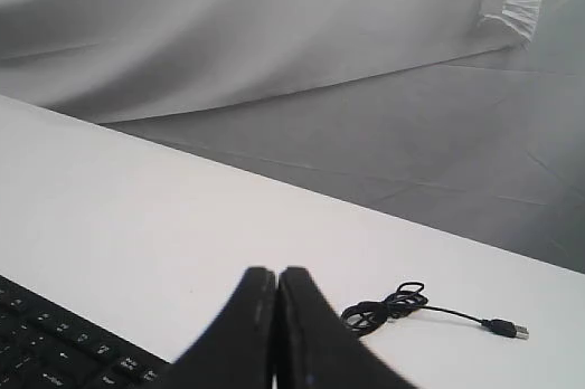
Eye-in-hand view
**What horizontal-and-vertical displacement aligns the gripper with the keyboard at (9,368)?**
left: 16.3cm, down: 16.0cm

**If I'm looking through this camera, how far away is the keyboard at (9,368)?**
approx. 35.1cm

